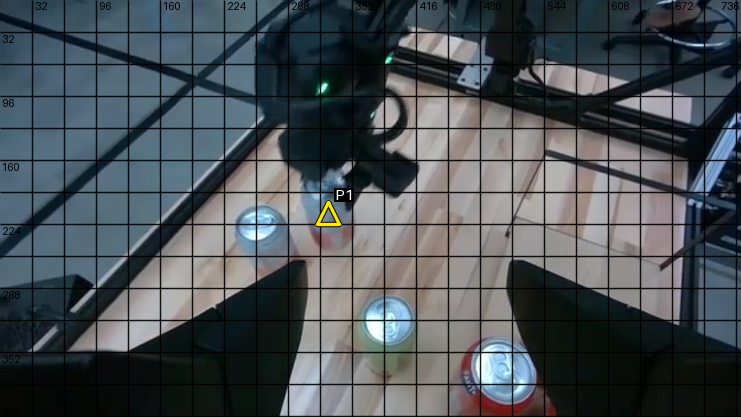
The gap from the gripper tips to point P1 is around 364 mm.
